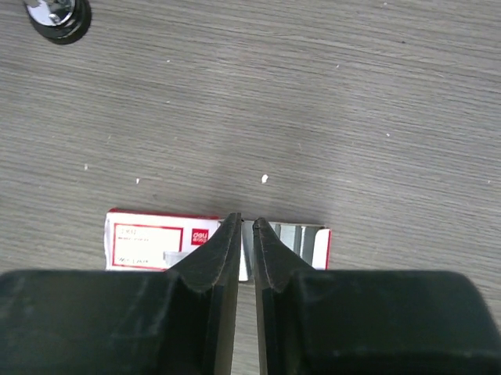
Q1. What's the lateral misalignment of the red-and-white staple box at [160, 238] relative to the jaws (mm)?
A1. 51 to the left

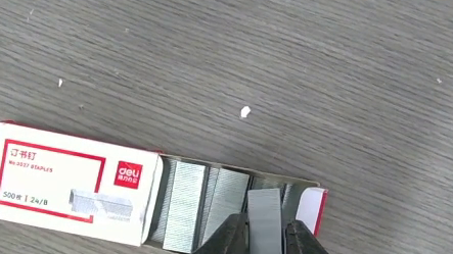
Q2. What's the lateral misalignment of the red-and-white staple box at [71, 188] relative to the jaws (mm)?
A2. 77 to the left

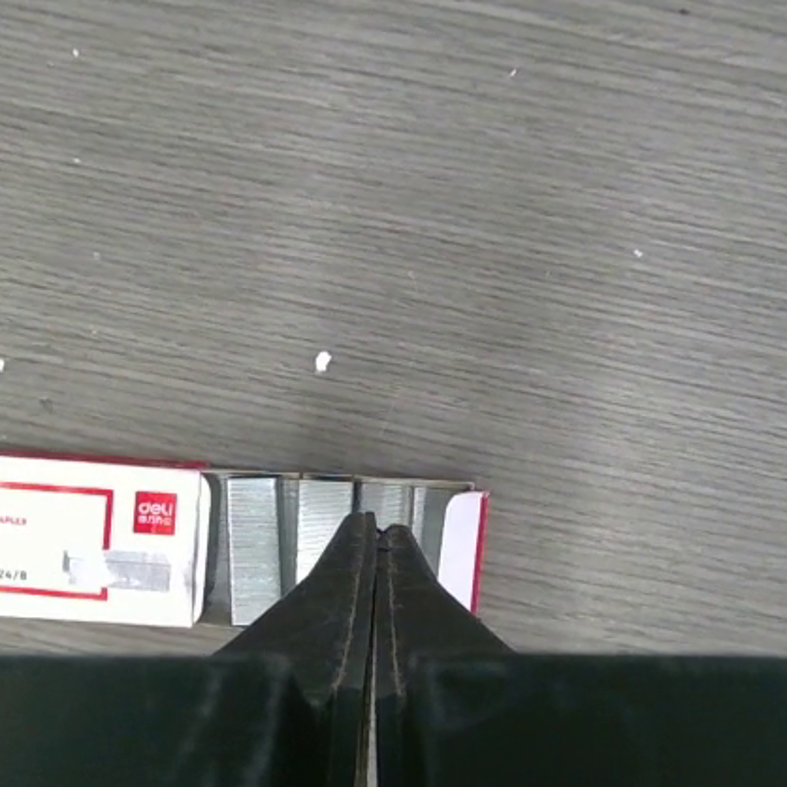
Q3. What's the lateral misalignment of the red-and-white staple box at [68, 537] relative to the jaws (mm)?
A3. 73 to the left

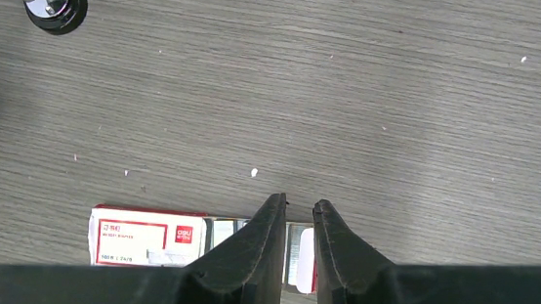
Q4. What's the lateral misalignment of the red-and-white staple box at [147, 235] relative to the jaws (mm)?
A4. 89 to the left

